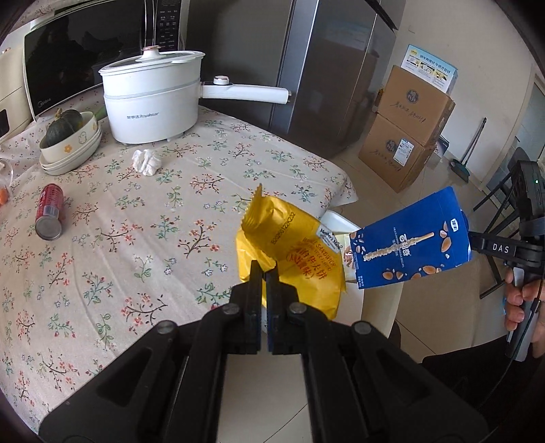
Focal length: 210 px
Seen from the camera, of the crumpled white tissue located at (147, 162) and the floral tablecloth located at (136, 218) the further one is the crumpled white tissue.
Measured from the camera, the yellow snack bag located at (293, 252) is 13.4 cm away.
Depth comparison of the white electric pot located at (153, 99) and the point at (429, 233): the farther is the white electric pot located at (153, 99).
Comparing the point at (277, 202) and the point at (105, 150), the smaller distance from the camera belongs to the point at (277, 202).
The estimated depth of the point at (417, 351) from the camera is 43.8 cm.
The z-distance from the camera to the point at (299, 241) is 13.4 cm.
The point at (215, 306) sits 20.2 cm from the camera.
From the lens, the point at (254, 380) is about 17.0 cm away.
